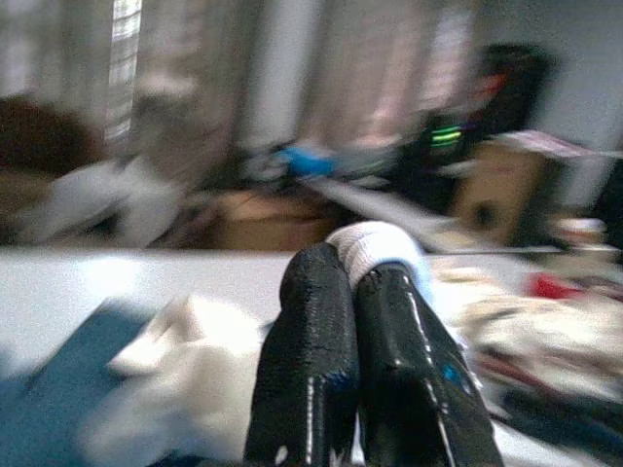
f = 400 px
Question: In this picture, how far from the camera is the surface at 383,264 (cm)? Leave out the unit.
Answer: 8.2

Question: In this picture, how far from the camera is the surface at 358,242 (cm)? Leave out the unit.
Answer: 9.0

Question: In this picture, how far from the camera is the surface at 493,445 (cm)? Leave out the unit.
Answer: 6.2

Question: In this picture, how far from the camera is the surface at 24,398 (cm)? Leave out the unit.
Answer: 34.7

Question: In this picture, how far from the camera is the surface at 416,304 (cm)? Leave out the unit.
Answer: 6.9

